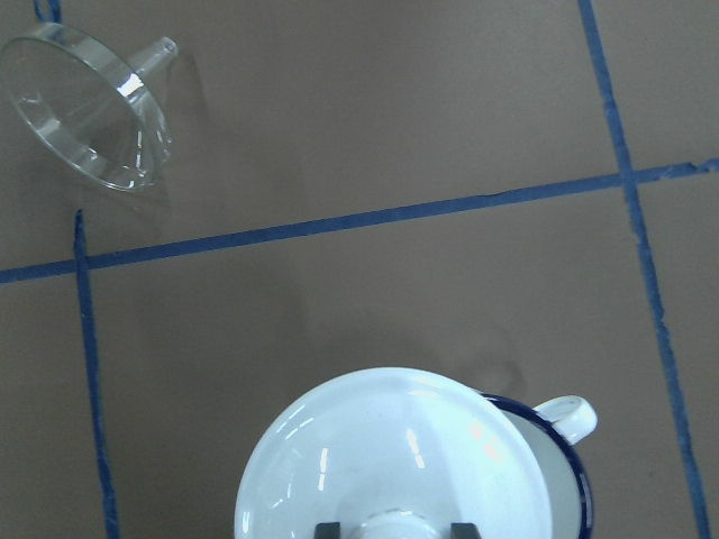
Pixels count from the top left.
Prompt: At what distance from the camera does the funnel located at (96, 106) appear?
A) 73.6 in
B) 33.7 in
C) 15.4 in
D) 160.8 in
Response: C)

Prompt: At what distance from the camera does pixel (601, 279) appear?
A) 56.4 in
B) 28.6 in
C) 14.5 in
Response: C)

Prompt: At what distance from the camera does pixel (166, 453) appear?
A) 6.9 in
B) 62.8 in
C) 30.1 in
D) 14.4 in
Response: D)

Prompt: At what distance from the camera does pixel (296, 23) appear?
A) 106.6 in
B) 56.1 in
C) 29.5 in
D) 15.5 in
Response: D)

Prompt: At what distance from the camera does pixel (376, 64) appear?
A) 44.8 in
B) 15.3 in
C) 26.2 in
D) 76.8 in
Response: B)

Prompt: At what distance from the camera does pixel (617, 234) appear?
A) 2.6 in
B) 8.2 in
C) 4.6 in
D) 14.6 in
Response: D)

